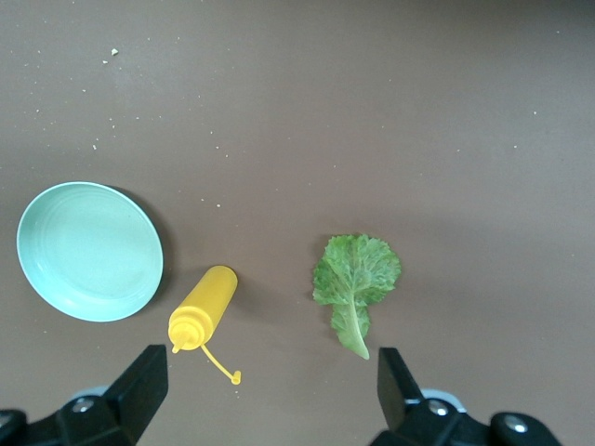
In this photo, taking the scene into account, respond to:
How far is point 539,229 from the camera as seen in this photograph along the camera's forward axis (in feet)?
1.531

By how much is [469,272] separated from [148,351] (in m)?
0.453

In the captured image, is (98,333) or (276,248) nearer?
(276,248)

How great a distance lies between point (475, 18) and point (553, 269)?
337 mm

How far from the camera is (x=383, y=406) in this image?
0.139 m

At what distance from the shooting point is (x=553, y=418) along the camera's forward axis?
539 millimetres

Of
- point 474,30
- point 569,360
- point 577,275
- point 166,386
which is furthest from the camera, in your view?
point 569,360

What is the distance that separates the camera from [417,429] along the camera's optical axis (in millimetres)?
95

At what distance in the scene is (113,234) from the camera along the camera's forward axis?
1.615 feet

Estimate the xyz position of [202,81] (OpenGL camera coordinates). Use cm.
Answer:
(-12.0, 17.7, -44.1)

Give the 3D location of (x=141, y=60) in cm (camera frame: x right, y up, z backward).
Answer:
(-19.4, 20.1, -43.8)

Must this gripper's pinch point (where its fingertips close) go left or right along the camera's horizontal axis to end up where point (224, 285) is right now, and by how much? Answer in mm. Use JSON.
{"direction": "left", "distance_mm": 80}

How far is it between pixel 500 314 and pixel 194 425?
49.7 cm

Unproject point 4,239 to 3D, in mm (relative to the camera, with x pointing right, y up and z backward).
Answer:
(-420, -21, -506)

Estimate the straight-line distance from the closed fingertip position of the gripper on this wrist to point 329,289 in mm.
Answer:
333

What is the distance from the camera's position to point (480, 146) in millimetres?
444

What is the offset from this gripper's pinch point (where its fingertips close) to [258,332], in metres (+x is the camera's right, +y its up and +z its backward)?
(-0.049, -0.098, -0.362)

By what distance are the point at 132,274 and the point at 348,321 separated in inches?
12.12

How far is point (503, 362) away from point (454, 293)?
13.7 centimetres

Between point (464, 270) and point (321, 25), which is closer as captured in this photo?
point (321, 25)

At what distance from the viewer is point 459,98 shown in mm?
432

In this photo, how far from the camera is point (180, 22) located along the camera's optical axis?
426 millimetres

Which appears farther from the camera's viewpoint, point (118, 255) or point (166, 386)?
point (118, 255)

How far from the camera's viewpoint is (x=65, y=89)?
0.451 meters

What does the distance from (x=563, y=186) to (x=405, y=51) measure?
262 mm

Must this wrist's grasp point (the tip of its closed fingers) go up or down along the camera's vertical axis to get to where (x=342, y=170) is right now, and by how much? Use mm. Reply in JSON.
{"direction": "up", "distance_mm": 129}

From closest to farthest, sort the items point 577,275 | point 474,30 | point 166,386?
point 166,386
point 474,30
point 577,275
